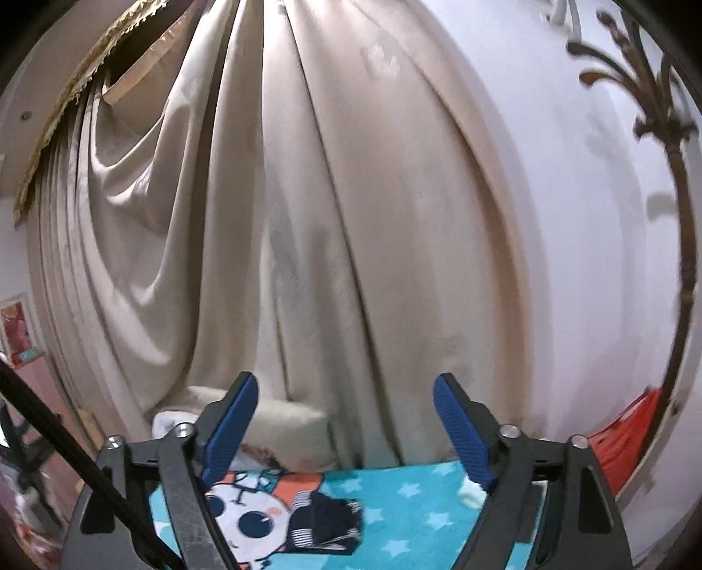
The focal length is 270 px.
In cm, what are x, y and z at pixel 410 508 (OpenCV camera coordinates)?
(14.6, 47.8, 47.3)

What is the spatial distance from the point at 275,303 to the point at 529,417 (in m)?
0.713

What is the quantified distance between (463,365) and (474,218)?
0.310m

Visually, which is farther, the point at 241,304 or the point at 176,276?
the point at 241,304

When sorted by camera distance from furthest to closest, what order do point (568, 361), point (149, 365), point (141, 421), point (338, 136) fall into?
point (141, 421), point (149, 365), point (568, 361), point (338, 136)

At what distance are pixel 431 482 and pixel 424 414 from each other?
0.190 metres

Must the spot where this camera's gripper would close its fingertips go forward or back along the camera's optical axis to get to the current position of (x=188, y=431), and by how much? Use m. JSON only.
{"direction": "back", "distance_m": 0.061}

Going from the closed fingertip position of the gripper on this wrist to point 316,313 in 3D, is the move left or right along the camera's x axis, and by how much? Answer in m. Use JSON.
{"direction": "left", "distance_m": 0.059}

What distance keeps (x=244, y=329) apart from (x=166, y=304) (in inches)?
9.19

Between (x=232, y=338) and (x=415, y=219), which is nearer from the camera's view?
(x=415, y=219)

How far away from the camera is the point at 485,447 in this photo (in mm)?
66

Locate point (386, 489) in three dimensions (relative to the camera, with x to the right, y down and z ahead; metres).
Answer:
(0.099, 0.469, 0.548)

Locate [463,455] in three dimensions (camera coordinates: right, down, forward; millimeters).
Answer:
(42, 56, 79)

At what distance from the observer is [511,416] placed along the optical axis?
53.3cm

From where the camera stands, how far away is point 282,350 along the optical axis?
651 millimetres

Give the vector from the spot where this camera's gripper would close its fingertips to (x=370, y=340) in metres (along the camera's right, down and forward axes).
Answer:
(0.049, 0.043, 0.418)

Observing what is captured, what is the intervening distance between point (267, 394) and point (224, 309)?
0.852 ft

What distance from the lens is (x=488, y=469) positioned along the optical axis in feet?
0.200

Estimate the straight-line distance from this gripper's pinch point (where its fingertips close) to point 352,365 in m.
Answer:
0.426

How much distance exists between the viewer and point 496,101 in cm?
41.6

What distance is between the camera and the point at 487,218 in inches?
17.56

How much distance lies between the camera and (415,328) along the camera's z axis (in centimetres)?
53.4

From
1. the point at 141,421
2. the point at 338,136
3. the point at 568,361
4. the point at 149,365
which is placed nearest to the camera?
the point at 338,136

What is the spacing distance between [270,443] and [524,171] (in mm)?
858

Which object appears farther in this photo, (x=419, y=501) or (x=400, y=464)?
(x=400, y=464)

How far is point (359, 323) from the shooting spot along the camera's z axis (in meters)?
0.523

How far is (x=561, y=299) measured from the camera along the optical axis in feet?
1.623
